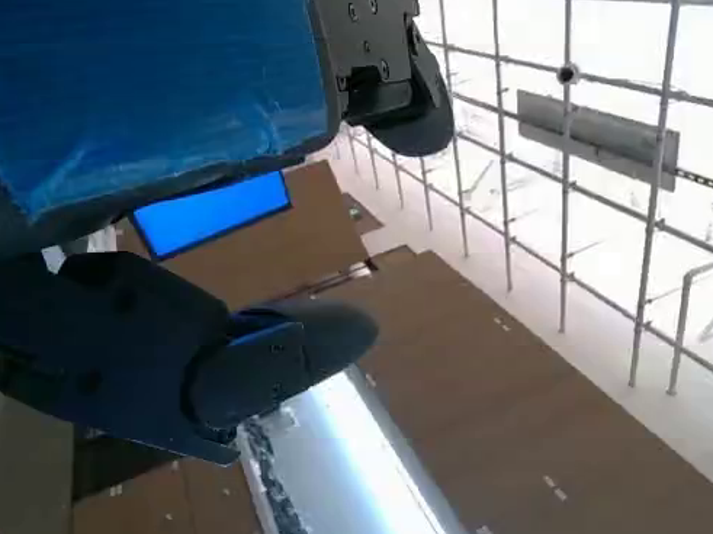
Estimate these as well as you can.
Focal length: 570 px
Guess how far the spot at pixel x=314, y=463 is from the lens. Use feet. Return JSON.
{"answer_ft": 8.6}

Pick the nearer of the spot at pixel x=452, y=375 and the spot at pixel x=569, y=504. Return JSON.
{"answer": "spot at pixel x=569, y=504"}

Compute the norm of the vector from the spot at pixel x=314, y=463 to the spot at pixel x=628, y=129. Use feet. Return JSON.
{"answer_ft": 7.1}

